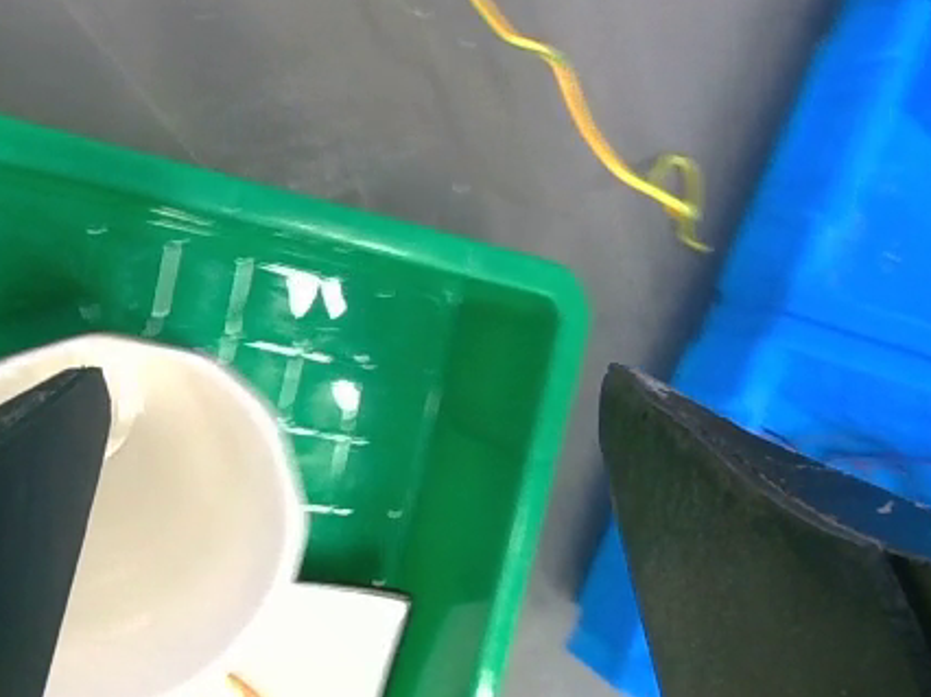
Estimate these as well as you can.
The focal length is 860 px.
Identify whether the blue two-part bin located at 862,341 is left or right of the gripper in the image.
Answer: right
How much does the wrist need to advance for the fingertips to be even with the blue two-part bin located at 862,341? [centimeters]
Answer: 9.8
